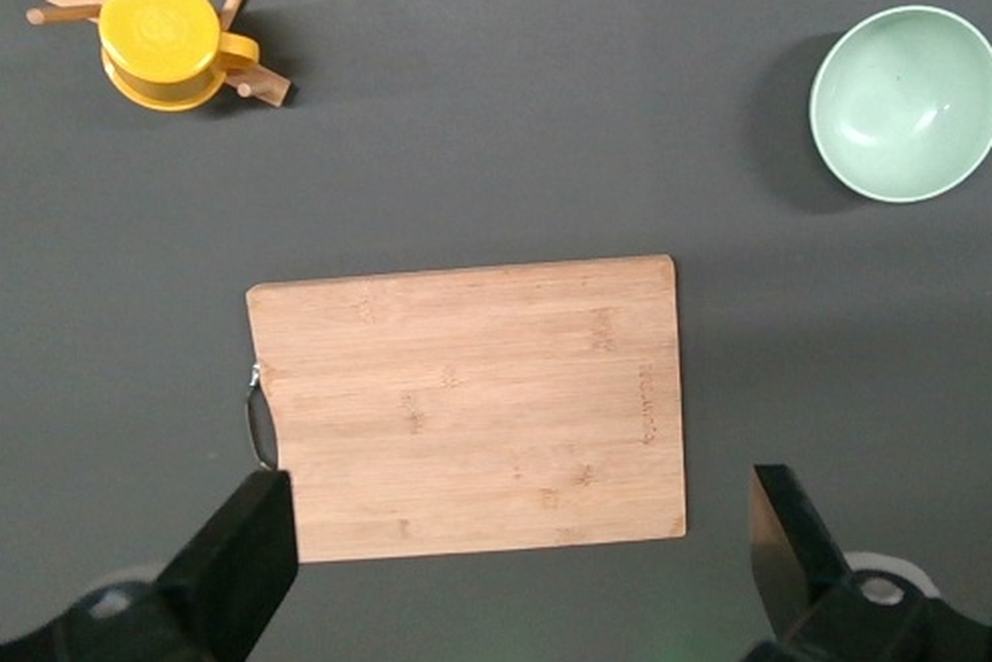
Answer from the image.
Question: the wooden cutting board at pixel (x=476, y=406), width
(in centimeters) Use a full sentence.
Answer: For the wooden cutting board at pixel (x=476, y=406), the width is 32.4 centimetres.

